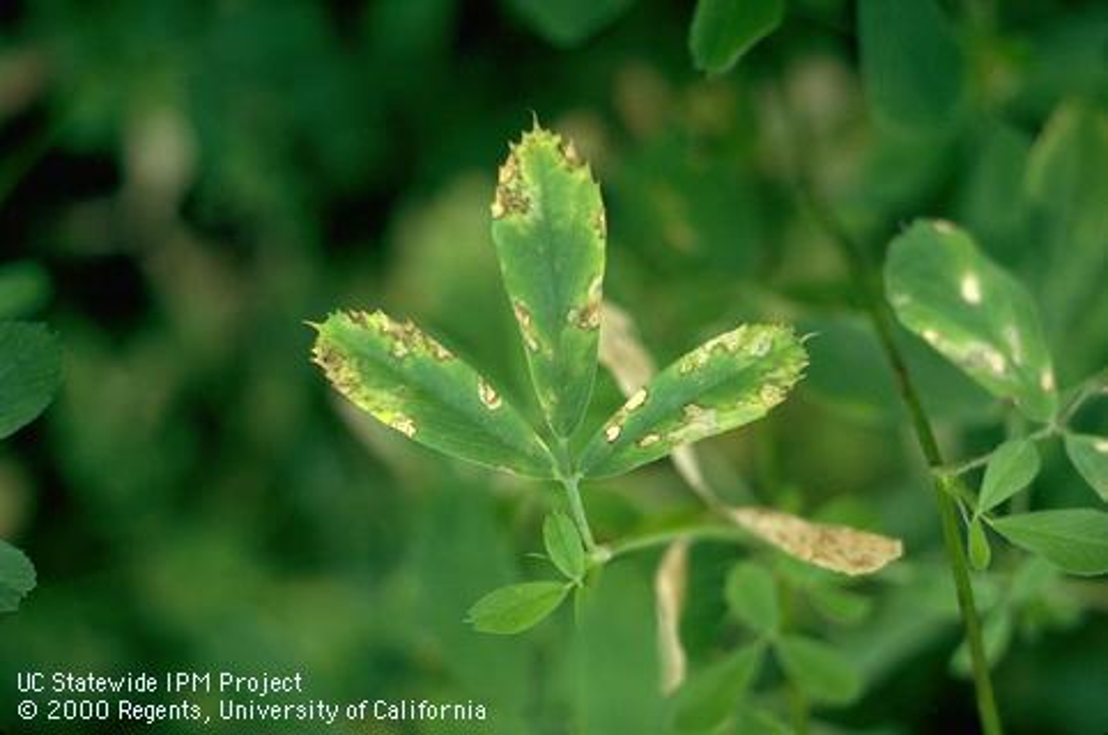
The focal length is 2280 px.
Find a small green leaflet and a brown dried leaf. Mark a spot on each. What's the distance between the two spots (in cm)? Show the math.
Small green leaflet: at (552, 267), depth ≈ 18.1 cm
Brown dried leaf: at (819, 540), depth ≈ 19.4 cm
Gap in the image plane ≈ 3.2 cm
Depth gap = 19.4 - 18.1 = 1.3 cm
Distance = √(gap in the image plane² + depth gap²) = √(3.2² + 1.3²) = 3.5 cm
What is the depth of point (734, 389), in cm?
17.8
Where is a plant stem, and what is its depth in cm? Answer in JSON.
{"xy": [676, 536], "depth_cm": 20.5}
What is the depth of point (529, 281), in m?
0.18
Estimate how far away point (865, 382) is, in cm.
23.7
